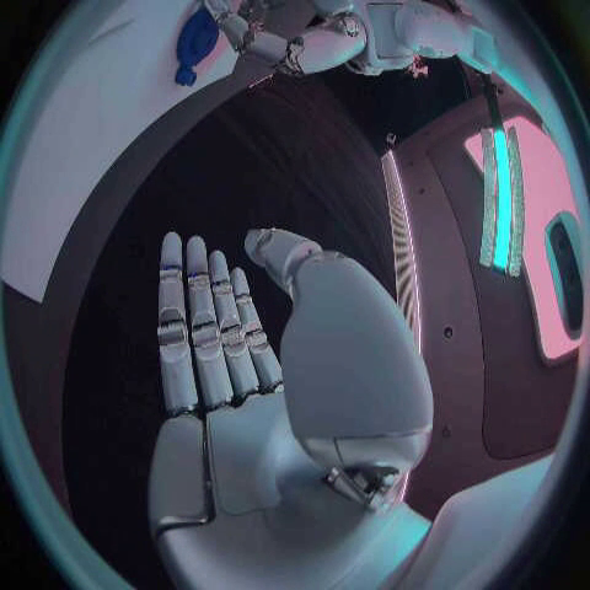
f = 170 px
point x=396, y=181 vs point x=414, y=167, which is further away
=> Point x=396, y=181
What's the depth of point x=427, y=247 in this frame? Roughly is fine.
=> ~1.6 m
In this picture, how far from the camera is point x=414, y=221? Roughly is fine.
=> ~1.8 m
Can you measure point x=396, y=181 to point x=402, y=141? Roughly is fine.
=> ~0.8 m
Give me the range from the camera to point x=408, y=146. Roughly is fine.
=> ~2.0 m
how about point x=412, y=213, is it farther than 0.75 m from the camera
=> Yes
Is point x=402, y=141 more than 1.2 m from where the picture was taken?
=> Yes
